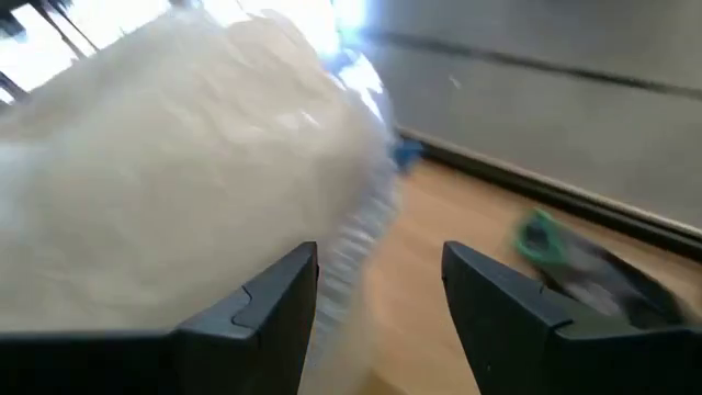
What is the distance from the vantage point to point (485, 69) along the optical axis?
6.220ft

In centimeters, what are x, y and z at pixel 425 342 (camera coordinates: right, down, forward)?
(7.7, 14.9, 36.4)

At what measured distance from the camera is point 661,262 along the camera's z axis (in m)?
0.368

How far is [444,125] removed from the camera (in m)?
1.698

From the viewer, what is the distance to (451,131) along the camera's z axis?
5.458 feet

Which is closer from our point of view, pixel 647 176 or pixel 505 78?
pixel 647 176

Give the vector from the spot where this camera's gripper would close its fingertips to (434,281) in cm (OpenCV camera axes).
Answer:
(8.5, 7.7, 29.4)

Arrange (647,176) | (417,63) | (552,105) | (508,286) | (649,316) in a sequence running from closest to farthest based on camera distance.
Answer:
(508,286) < (649,316) < (647,176) < (552,105) < (417,63)

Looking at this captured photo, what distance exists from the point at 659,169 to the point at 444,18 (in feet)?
5.112

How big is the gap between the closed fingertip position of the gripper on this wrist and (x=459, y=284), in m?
0.024

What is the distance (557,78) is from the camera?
1752 mm

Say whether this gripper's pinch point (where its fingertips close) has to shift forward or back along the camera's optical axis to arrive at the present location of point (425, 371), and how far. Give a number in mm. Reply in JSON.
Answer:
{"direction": "forward", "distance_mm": 238}

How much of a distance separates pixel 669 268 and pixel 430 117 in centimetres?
146.2

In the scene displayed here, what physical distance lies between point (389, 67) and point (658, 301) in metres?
1.947

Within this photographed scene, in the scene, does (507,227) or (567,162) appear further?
(567,162)

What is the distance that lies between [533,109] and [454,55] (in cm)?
61.6

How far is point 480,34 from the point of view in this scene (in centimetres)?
212.2

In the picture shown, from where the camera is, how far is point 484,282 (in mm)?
79

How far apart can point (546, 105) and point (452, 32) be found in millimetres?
853

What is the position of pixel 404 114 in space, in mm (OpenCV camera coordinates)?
(272, -422, 1802)

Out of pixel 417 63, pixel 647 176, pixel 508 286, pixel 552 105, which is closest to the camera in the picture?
pixel 508 286

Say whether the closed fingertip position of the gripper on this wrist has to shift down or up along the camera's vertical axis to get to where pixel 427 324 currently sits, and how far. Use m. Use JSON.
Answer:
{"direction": "down", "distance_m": 0.116}

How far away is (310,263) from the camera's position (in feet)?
0.295

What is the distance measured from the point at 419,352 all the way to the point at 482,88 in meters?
1.725

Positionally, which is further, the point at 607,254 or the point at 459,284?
the point at 607,254

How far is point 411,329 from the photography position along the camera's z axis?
375 mm

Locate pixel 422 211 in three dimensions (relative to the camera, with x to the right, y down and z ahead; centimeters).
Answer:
(9.4, 1.8, 46.5)
